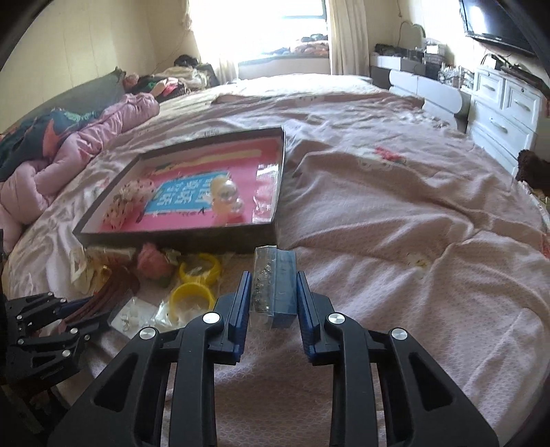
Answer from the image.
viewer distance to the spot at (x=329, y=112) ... 17.7 inches
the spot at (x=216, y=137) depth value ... 13.4 inches
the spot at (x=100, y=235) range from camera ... 7.6 inches
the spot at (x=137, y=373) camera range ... 1.7 inches
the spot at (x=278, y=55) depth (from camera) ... 81.5 inches
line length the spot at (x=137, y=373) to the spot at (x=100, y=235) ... 8.9 inches
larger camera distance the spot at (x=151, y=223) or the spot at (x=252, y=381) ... the spot at (x=151, y=223)
